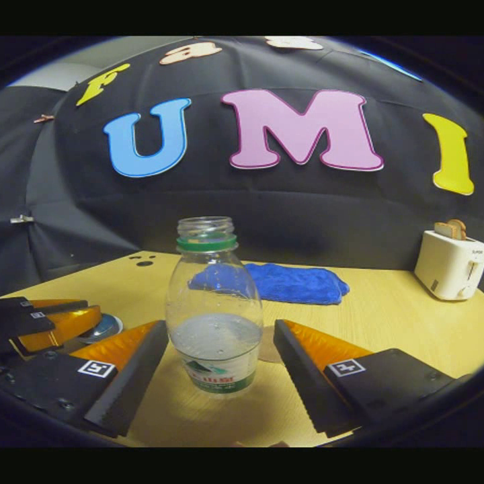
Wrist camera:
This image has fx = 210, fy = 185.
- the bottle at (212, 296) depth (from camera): 13.5 centimeters
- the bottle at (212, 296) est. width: 6.8 centimeters
